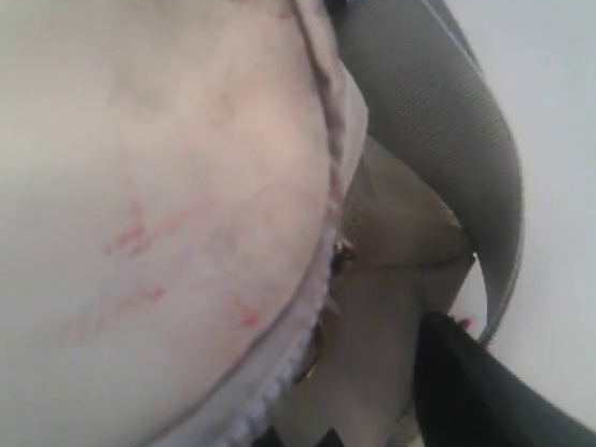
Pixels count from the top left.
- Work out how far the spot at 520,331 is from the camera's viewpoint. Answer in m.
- ~0.184 m
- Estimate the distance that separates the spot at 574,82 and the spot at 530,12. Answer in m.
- ~0.038 m
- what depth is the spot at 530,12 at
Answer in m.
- ~0.232 m
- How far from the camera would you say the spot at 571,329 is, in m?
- ~0.188 m
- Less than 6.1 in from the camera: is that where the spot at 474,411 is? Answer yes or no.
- yes
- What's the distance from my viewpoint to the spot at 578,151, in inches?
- ~8.4 in
